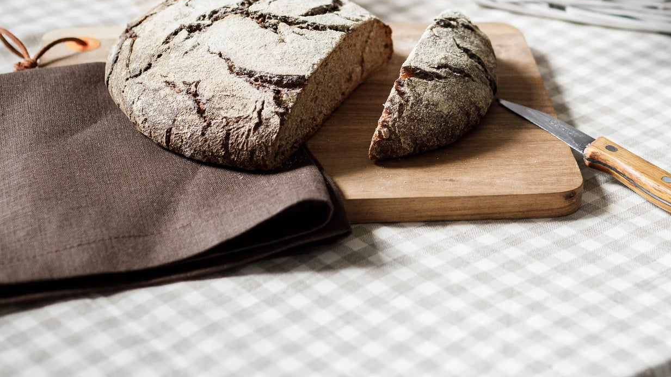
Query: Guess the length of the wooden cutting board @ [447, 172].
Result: about 319 millimeters
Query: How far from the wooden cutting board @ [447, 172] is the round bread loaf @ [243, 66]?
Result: about 135 millimeters
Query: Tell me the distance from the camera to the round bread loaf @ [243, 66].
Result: about 762 millimeters
